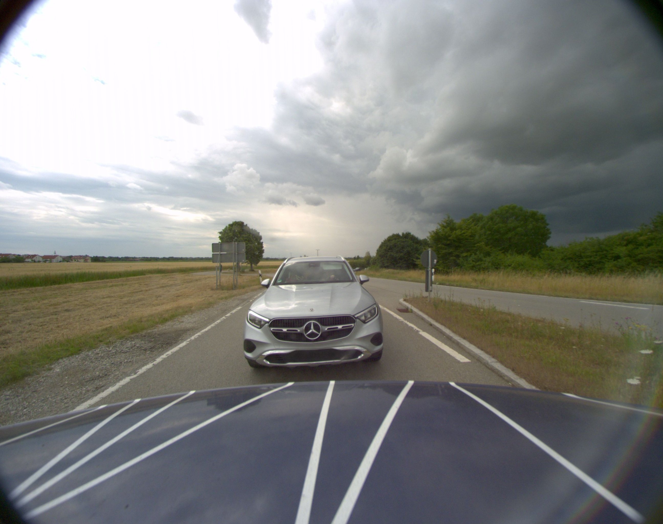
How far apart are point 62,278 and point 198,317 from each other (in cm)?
2206

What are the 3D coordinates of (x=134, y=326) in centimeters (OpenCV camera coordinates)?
(-556, 174, 654)

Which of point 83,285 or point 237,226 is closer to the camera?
point 83,285

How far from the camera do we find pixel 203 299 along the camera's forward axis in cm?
1100

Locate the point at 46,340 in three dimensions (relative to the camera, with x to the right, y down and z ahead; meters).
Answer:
(-6.84, 1.80, 5.56)

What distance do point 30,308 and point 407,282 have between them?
20.8 metres

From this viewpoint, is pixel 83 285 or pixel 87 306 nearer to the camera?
pixel 87 306

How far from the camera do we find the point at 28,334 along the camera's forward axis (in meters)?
5.89

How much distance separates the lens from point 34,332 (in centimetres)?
619

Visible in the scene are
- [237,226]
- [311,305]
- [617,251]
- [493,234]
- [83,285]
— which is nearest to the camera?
[311,305]

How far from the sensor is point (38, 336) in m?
5.85

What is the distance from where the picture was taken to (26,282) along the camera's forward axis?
16.3 metres

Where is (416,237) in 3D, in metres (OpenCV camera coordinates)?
(18.07, -5.94, 50.51)

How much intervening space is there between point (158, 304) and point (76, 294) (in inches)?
287

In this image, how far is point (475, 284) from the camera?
15687 mm

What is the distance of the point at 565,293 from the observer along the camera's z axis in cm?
1174

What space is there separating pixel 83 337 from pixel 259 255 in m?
39.2

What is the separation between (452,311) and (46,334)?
10.7 meters

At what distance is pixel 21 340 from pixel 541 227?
1364 inches

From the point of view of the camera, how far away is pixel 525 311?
23.9 ft

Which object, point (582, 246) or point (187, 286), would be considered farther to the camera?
point (582, 246)

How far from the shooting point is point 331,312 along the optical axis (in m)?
2.99

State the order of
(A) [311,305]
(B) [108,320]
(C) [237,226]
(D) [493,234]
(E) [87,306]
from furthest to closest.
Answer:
1. (C) [237,226]
2. (D) [493,234]
3. (E) [87,306]
4. (B) [108,320]
5. (A) [311,305]
